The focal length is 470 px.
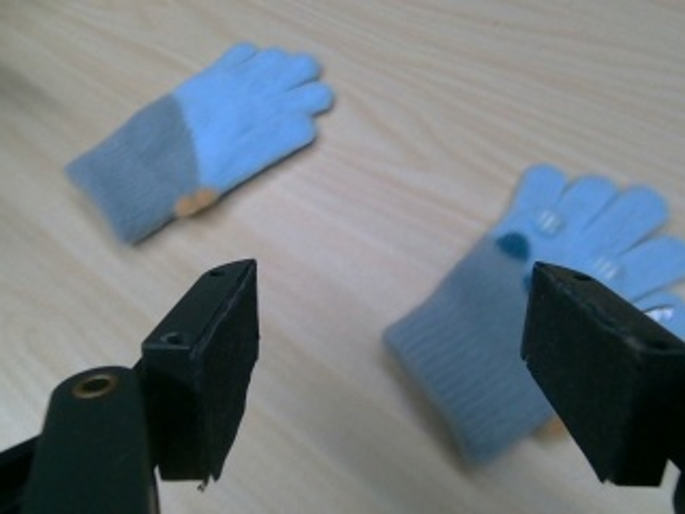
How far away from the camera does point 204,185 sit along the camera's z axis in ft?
0.700

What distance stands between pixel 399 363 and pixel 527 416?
0.049 meters

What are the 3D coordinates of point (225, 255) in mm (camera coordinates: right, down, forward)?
(-52, -1, 208)

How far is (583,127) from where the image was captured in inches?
8.89

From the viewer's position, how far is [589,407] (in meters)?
0.076

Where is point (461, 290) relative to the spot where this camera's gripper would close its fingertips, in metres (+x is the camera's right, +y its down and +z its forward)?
(0.036, 0.006, 0.065)

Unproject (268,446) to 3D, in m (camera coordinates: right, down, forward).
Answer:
(-0.027, 0.069, 0.169)

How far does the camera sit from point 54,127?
254 millimetres

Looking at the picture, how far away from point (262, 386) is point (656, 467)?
0.448ft

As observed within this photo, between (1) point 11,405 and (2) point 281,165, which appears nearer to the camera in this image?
(1) point 11,405

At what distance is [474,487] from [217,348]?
12.3 cm

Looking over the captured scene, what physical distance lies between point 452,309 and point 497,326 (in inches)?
0.67

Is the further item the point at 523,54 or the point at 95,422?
the point at 523,54

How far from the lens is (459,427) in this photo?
15.4 cm

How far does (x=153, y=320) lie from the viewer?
0.641 ft

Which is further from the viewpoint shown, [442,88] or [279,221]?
[442,88]

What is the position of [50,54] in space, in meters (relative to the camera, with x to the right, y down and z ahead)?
(-0.180, -0.125, 0.285)

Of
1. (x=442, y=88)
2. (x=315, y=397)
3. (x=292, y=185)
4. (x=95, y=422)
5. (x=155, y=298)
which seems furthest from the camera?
(x=442, y=88)

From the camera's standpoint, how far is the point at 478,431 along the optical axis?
0.153 metres

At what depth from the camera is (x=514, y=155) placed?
22.1 cm

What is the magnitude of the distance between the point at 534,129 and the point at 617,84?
0.055 meters

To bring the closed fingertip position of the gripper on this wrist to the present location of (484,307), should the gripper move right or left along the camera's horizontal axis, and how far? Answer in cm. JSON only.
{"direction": "right", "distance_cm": 4.3}

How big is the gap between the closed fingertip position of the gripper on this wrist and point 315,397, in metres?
0.081

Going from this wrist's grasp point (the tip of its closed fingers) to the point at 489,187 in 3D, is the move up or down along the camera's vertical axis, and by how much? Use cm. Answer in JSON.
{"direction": "up", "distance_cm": 3.9}

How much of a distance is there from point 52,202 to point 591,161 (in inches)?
10.27

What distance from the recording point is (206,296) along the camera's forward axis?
0.083 metres

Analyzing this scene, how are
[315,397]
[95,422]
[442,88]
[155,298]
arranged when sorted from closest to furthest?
[95,422] < [315,397] < [155,298] < [442,88]
